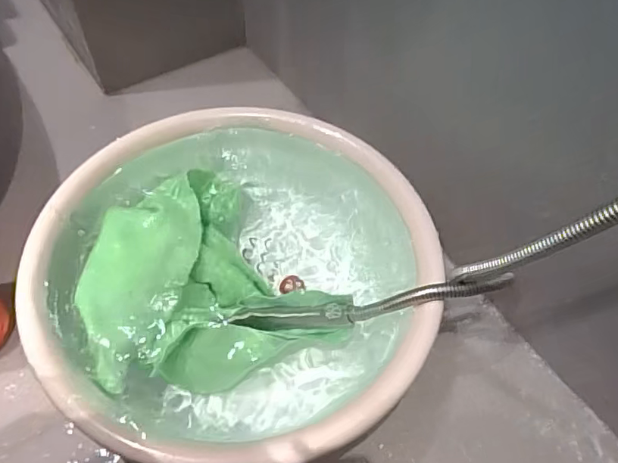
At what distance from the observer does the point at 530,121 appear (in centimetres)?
69.8

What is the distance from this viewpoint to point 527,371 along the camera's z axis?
558 millimetres

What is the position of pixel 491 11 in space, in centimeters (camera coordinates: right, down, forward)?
(19.5, -23.6, 53.7)

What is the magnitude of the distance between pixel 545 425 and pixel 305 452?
30.2 centimetres

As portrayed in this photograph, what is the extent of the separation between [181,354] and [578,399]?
0.42 m

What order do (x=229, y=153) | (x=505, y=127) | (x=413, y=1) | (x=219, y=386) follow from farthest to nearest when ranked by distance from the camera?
(x=505, y=127) > (x=229, y=153) > (x=413, y=1) > (x=219, y=386)

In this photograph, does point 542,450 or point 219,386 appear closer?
point 219,386

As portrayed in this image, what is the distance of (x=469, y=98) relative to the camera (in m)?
0.67

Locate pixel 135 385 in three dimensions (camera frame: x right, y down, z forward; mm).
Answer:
(-158, 141, 459)

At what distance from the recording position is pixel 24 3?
0.86 metres

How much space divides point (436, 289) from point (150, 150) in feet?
1.09

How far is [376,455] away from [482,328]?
193mm

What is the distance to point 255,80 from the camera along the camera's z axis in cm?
79.0

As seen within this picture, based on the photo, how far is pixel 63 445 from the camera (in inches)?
19.56

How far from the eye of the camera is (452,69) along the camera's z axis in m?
0.63

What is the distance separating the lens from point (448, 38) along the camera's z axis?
578 mm

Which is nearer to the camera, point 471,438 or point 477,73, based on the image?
point 471,438

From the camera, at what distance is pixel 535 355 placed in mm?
569

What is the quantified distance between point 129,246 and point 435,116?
455 mm

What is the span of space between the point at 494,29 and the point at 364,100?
19.8cm

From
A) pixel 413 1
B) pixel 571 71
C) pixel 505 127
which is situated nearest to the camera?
pixel 413 1

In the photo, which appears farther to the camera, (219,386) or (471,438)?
(471,438)

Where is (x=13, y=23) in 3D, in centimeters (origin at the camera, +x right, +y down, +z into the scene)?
(-50.0, -35.3, 85.1)
